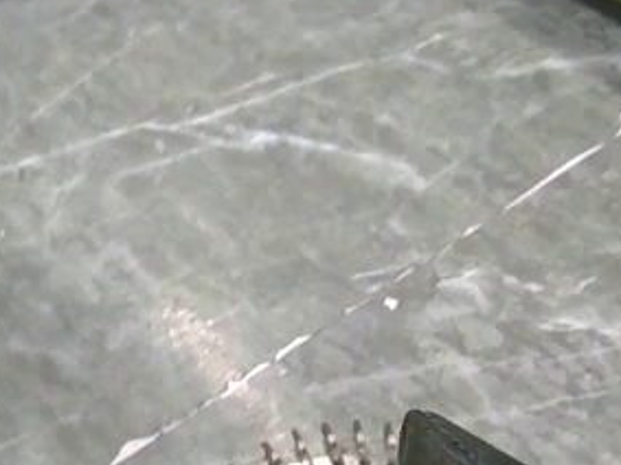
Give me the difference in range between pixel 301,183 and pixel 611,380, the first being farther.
Estimated 2.6 inches.
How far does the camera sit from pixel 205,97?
Its depth is about 19.5 inches.
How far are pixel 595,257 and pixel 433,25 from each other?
I'd say 6.6 inches.
